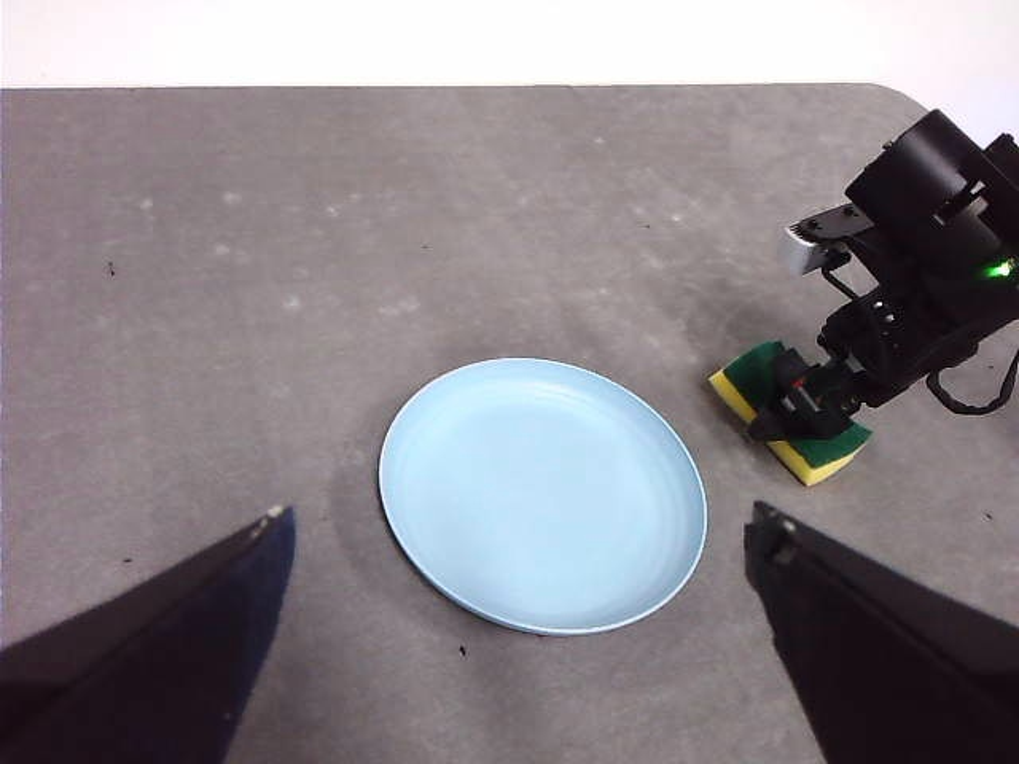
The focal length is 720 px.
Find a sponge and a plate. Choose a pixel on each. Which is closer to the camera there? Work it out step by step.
Sponge: pixel (744, 382), depth ≈ 52.1 cm
Plate: pixel (543, 494), depth ≈ 45.3 cm
Compare the depths: 45.3 < 52.1
Closer: plate
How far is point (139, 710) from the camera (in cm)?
8.7
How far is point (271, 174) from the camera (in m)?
0.64
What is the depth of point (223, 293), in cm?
53.0
